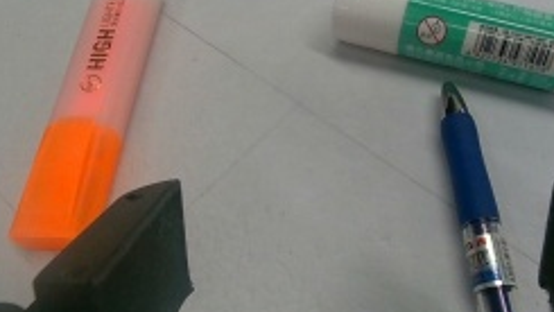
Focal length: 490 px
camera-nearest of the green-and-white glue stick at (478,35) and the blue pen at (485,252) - The blue pen.
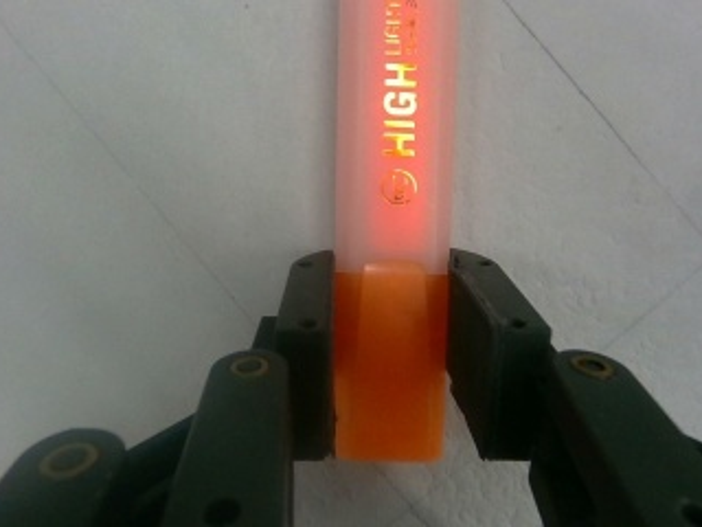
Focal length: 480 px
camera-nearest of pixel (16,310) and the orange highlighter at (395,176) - The orange highlighter at (395,176).
